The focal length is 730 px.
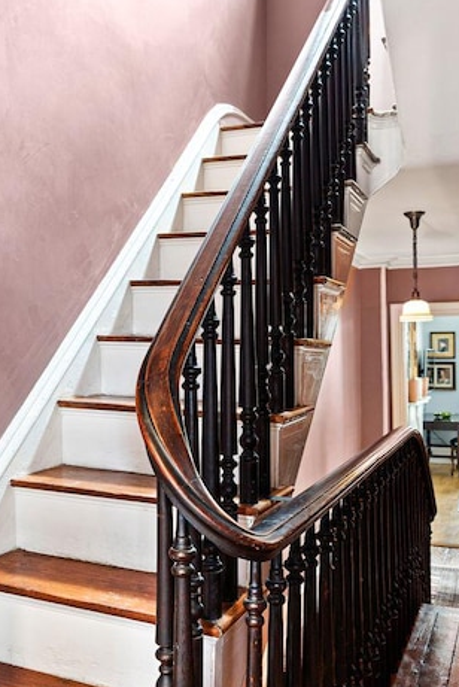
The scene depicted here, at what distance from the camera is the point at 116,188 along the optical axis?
114 inches

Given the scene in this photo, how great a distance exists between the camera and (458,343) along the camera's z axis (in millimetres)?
12480

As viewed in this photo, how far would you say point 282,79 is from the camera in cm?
456

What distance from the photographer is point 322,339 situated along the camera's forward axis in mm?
2601

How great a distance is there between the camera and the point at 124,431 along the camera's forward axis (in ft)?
7.75

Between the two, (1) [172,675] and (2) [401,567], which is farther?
(2) [401,567]

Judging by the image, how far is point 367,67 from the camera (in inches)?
135

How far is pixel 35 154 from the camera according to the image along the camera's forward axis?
240 cm

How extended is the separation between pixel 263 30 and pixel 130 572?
144 inches

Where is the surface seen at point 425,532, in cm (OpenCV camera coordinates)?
(93, 90, 361)

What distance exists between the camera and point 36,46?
7.91 feet

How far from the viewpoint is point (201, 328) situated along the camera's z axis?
177 cm

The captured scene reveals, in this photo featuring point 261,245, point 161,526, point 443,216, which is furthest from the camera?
point 443,216

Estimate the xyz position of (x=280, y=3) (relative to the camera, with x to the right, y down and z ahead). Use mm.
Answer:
(314, -2139, 4612)

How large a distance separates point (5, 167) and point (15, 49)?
1.31 ft

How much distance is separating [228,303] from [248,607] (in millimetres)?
745

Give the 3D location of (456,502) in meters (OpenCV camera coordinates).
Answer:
(2.69, 1.90, 9.08)

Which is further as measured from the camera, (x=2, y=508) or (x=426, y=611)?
(x=426, y=611)

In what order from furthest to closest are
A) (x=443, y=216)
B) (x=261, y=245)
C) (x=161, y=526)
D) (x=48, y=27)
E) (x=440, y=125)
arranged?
(x=443, y=216), (x=440, y=125), (x=48, y=27), (x=261, y=245), (x=161, y=526)

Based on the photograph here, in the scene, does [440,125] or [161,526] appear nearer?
[161,526]

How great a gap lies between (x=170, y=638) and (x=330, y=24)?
7.18 feet

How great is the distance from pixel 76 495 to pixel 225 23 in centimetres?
291

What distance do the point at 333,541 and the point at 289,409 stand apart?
593 mm
